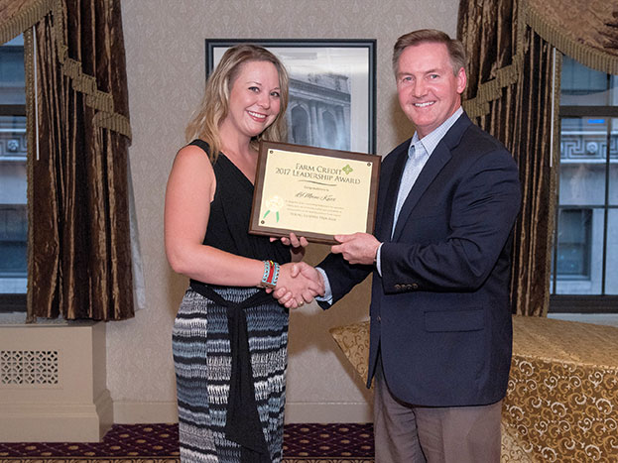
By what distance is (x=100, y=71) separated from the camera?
3.81 metres

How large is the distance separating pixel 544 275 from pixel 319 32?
2052 millimetres

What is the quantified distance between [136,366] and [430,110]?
9.54 feet

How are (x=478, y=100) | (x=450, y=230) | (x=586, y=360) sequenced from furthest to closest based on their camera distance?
(x=478, y=100), (x=586, y=360), (x=450, y=230)

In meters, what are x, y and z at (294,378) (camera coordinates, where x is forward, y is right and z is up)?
(4.20, -0.10, -0.97)

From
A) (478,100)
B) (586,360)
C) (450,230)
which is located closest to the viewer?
(450,230)

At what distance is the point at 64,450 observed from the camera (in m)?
3.71

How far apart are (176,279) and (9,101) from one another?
1605 millimetres

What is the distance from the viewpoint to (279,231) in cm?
213

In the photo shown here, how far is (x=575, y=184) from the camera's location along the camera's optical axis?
13.9 feet

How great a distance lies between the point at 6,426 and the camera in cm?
384

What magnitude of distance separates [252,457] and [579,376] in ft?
4.66

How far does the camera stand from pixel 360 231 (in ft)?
7.11

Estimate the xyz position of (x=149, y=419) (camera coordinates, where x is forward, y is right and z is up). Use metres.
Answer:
(4.18, -1.05, -1.24)

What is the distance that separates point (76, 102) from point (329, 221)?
92.4 inches

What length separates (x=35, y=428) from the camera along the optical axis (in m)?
3.83

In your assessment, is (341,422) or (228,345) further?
(341,422)

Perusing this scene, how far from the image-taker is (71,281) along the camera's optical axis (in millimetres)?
3858

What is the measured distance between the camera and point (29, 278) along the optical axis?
153 inches

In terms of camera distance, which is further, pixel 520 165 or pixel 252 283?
pixel 520 165

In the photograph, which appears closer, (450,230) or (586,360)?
(450,230)

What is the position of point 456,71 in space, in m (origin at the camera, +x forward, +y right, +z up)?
(2.10, 0.49, 0.53)

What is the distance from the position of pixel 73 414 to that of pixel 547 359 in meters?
2.77
